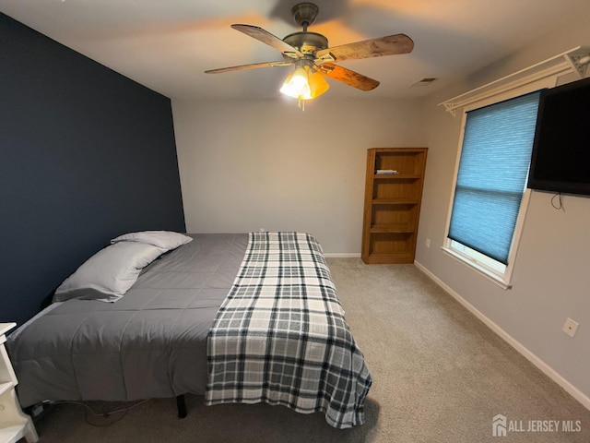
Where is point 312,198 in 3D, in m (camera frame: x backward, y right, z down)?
(-3.65, 0.27, -0.34)

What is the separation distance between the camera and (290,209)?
3.68 metres

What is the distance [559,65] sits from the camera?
156 cm

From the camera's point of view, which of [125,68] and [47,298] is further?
[125,68]

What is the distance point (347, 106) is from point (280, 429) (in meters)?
3.49

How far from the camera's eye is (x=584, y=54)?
145 centimetres

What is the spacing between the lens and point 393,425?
54.7 inches

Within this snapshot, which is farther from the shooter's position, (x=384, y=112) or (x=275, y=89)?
(x=384, y=112)

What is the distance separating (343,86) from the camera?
2.80 m

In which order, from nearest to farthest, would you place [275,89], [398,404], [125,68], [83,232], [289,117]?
[398,404], [83,232], [125,68], [275,89], [289,117]

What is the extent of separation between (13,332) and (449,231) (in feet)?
11.8

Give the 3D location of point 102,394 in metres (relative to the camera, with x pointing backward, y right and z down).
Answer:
(-1.26, -1.00, 0.90)

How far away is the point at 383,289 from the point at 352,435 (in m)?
1.71

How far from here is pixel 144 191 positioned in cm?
270

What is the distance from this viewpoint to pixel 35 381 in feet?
4.00

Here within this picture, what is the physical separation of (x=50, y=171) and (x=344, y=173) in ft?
10.1

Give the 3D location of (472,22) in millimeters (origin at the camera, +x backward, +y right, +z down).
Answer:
(-1527, 1118, -1252)

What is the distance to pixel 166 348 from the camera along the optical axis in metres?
1.22

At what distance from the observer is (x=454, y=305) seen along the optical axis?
2.54 m

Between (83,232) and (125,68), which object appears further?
(125,68)

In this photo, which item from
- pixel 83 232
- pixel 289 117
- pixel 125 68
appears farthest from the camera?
pixel 289 117

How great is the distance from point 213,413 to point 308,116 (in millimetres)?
3306

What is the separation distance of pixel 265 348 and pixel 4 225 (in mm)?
1663
